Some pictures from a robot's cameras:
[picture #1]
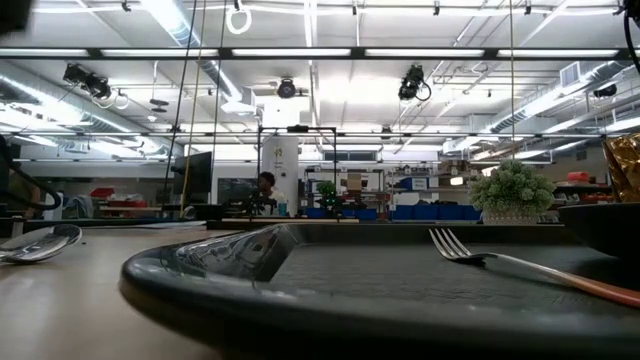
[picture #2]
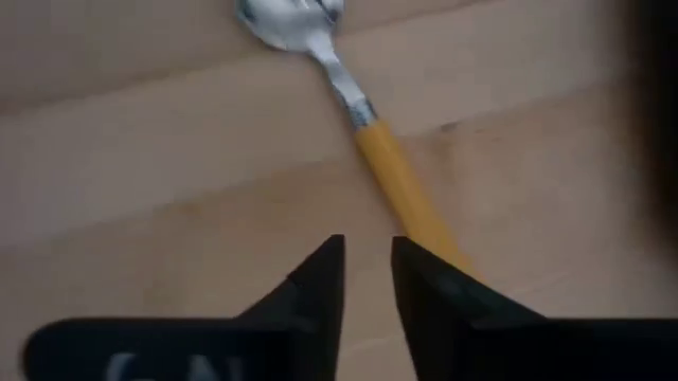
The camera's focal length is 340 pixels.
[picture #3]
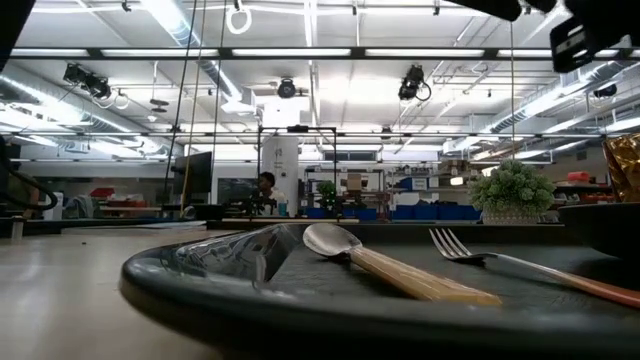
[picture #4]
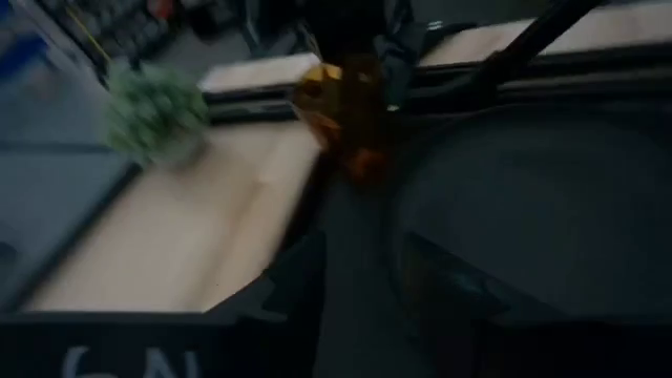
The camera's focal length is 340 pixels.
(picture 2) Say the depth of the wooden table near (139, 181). roughly 14.5 cm
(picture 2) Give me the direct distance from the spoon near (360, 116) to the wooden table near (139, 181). roughly 9.9 cm
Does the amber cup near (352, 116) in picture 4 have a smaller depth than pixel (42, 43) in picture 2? nope
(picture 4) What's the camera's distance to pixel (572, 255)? roughly 26.0 cm
